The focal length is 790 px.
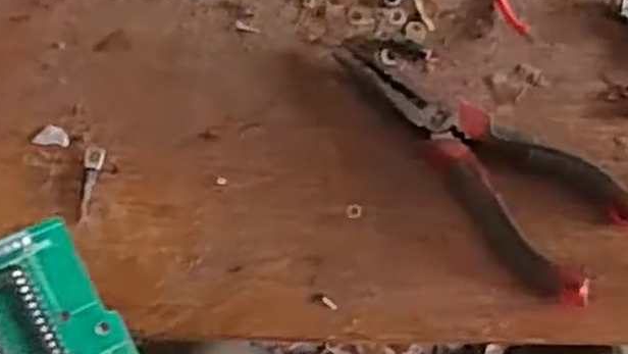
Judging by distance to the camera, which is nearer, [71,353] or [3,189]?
[71,353]

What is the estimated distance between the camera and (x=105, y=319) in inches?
9.29

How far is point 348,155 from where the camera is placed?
35.6 cm

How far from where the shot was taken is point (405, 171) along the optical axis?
346mm

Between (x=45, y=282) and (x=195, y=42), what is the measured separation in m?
0.187

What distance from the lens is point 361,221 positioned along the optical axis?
34.5 centimetres

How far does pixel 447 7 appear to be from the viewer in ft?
1.271

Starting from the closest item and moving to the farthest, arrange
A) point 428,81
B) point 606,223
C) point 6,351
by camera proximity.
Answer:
point 6,351
point 606,223
point 428,81

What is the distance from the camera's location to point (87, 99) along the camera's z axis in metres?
0.379

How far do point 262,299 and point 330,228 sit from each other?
42 millimetres

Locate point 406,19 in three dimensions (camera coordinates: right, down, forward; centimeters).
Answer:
(4.6, -7.7, 38.6)

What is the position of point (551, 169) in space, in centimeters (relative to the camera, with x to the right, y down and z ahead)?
(10.4, -0.3, 33.8)

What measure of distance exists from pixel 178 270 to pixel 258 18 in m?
0.130

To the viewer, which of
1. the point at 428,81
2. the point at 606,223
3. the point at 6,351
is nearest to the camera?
the point at 6,351

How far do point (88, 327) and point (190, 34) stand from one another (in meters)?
0.193

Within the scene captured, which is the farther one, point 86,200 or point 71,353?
point 86,200

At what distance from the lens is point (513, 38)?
0.379 meters

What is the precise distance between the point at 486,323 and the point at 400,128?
0.094m

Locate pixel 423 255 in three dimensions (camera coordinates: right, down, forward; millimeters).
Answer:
(47, 33, 333)

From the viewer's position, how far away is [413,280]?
0.332m

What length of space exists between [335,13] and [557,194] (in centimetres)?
14.0

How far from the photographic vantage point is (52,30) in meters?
0.393

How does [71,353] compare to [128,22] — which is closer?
[71,353]
